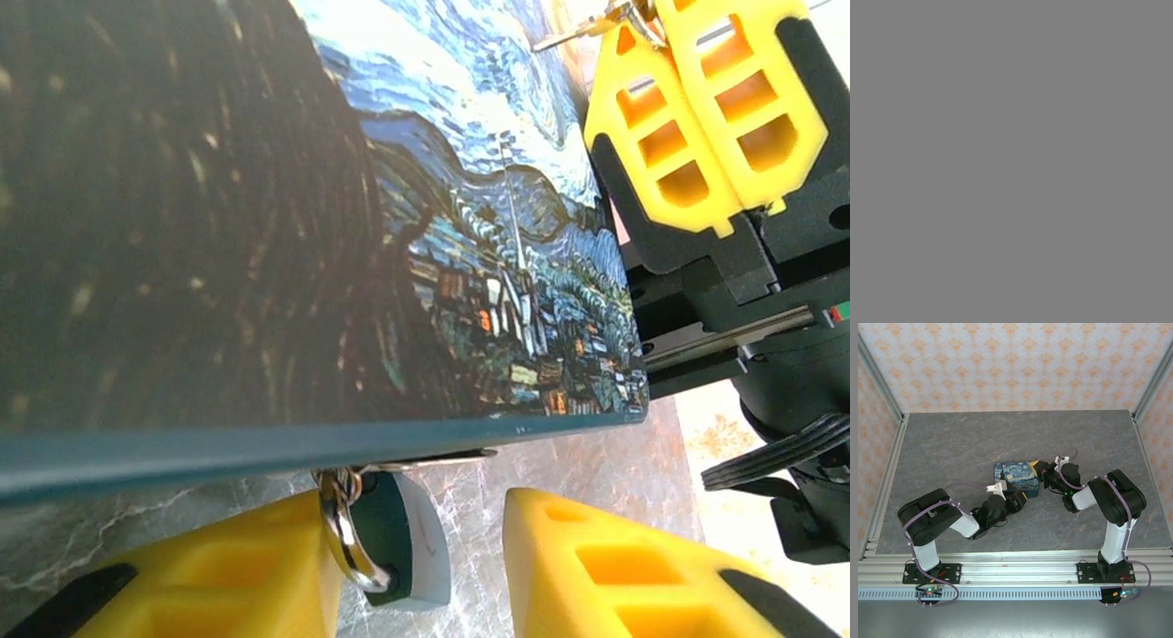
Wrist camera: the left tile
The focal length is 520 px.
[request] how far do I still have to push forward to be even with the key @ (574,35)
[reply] 7.5 centimeters.
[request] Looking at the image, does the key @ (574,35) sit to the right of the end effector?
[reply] Yes.
